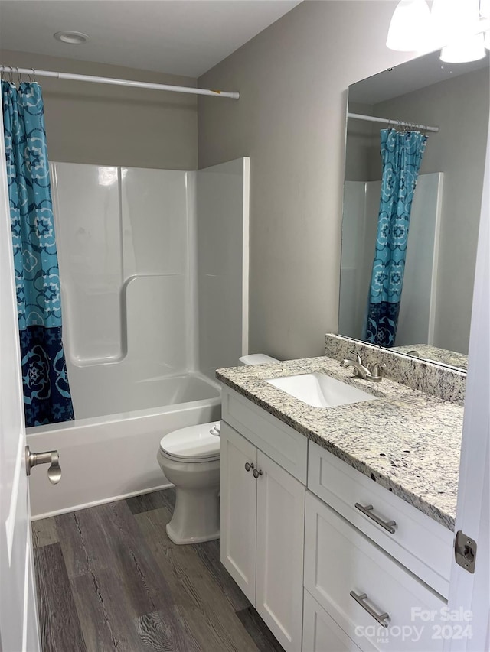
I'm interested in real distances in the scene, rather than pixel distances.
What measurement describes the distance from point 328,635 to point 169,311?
2581 millimetres

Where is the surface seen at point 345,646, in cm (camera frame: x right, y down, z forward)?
(27, 84, 133)

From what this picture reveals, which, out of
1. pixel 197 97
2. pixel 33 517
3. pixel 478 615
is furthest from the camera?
pixel 197 97

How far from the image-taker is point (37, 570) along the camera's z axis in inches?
83.0

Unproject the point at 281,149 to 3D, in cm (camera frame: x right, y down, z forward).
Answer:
(19, -91, 259)

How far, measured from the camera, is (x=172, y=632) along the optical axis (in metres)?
1.81

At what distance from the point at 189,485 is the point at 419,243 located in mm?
1412

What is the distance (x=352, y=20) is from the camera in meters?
2.06

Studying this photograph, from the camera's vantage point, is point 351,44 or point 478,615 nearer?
point 478,615

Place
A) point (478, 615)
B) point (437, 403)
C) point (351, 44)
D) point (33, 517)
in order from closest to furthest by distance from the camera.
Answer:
1. point (478, 615)
2. point (437, 403)
3. point (351, 44)
4. point (33, 517)

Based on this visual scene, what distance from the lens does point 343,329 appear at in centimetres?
229

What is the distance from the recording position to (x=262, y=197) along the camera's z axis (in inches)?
110

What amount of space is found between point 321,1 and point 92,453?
2.39m

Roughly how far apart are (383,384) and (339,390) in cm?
17

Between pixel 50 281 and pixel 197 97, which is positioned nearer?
pixel 50 281

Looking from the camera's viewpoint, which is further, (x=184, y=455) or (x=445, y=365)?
(x=184, y=455)

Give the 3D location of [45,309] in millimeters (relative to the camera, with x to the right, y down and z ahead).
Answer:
(-1067, -86, 2705)

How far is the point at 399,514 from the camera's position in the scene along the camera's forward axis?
1.13 m

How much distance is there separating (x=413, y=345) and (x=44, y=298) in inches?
74.4

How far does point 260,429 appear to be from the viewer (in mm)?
1712

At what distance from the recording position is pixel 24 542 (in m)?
0.90

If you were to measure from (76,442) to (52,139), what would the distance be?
1.94m

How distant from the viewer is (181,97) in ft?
11.6
